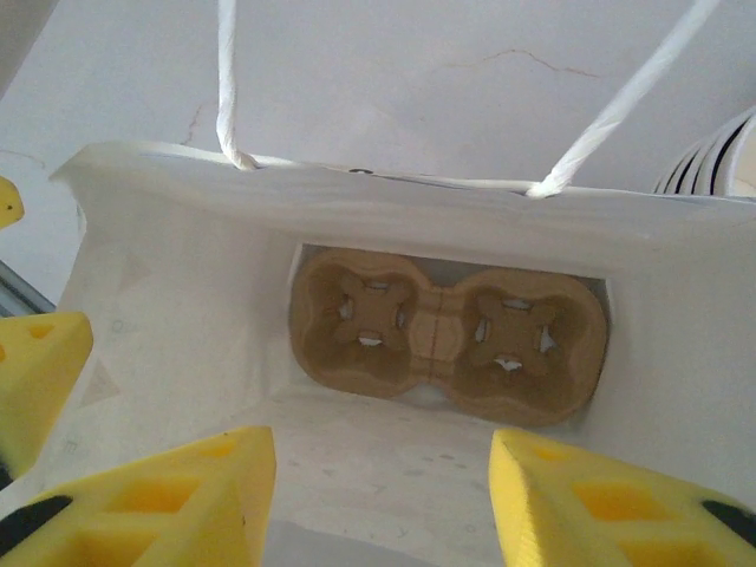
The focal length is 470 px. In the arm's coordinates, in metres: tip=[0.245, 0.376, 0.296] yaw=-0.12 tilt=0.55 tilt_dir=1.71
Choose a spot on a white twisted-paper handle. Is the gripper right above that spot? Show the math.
White twisted-paper handle: at (667, 52)
Where the gripper would land: (434, 353)
Gap right in the picture ≈ 0.175 m
Gap up in the picture ≈ 0.225 m
Picture right, in the arm's axes = (cos(yaw), sin(yaw)) = (cos(-0.12), sin(-0.12)) = (0.993, -0.120)
Picture up, in the arm's axes = (-sin(yaw), cos(yaw)) = (0.120, 0.993)
Move = gap right × picture right + gap up × picture up = 0.175 × (0.993, -0.120) + 0.225 × (0.120, 0.993) = (0.201, 0.202) m
Target = tip + move = (0.245, 0.376) + (0.201, 0.202) = (0.446, 0.578) m
Length of the move = √(0.201² + 0.202²) = 0.285 m
Lined up (within 0.02 m)? 0.285 ≥ 0.02, so no
